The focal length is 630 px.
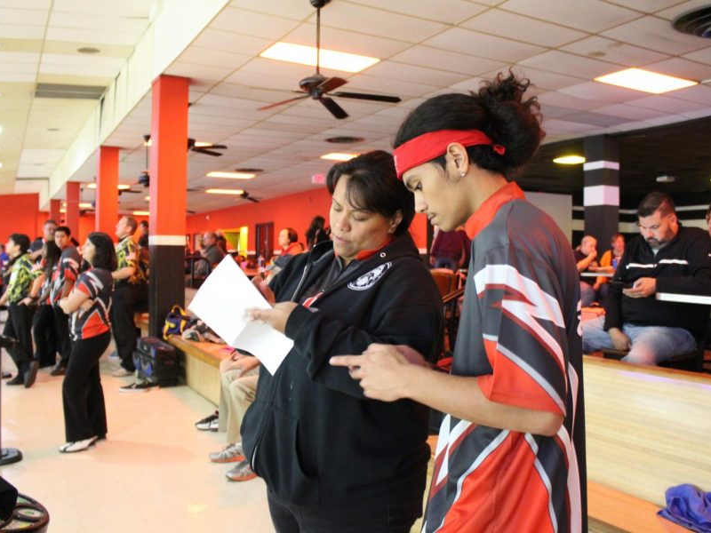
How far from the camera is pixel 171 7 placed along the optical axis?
20.7 ft

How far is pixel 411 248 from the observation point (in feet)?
4.94

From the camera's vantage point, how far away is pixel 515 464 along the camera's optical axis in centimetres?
91

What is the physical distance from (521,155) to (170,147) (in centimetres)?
656

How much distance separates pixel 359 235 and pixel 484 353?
62 centimetres

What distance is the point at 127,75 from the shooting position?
28.4 feet

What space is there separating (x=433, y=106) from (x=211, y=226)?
26093mm

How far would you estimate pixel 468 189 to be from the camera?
1029 millimetres

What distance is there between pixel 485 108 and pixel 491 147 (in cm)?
7

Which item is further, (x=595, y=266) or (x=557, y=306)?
(x=595, y=266)

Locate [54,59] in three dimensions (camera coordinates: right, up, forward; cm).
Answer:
(-397, 274, 824)

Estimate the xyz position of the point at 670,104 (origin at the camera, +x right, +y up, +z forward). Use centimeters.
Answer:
(401, 206, 804)

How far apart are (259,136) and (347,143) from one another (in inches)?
62.4

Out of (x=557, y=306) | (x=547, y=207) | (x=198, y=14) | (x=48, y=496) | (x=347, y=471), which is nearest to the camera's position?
(x=557, y=306)

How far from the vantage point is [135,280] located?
7.49 meters

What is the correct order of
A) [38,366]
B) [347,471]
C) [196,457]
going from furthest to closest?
[38,366] > [196,457] > [347,471]

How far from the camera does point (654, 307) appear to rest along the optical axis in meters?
3.35

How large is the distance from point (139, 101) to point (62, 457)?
5.27 meters

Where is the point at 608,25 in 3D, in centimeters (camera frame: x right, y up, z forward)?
(214, 204, 534)

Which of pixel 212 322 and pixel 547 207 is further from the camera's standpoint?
pixel 547 207

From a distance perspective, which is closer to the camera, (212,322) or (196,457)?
(212,322)

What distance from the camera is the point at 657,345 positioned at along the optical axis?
10.5ft

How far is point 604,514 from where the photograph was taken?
2.41 m
